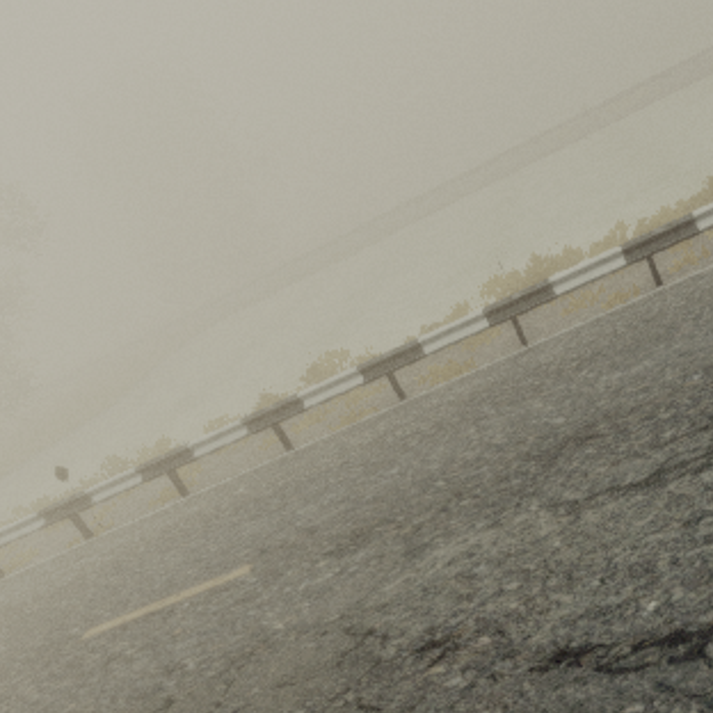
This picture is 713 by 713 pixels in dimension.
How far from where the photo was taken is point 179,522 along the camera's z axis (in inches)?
421

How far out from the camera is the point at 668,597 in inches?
165

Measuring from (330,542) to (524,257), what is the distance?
13958 mm

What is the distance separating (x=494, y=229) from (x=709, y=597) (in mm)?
24022

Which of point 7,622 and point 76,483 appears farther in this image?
point 76,483

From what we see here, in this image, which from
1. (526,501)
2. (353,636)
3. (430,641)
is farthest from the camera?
(526,501)

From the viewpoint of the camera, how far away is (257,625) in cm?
653

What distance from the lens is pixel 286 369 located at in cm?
2185

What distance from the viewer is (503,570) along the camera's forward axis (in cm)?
530

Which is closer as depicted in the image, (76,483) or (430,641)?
(430,641)

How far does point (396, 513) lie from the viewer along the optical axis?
280 inches

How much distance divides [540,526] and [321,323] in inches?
835

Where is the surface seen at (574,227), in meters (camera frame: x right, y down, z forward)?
(6.06, -3.52, 19.80)

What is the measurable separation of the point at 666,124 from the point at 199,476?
26756mm

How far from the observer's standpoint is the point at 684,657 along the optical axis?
3741 millimetres

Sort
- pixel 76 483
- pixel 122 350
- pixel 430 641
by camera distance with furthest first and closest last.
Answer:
pixel 122 350
pixel 76 483
pixel 430 641

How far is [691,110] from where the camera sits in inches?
1218

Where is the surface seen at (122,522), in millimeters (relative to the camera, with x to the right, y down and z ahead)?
(-4019, 2941, 13216)

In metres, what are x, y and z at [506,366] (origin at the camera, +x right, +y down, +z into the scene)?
(2.05, 0.15, 9.69)

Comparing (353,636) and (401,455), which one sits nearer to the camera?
(353,636)

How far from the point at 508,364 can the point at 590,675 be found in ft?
19.9
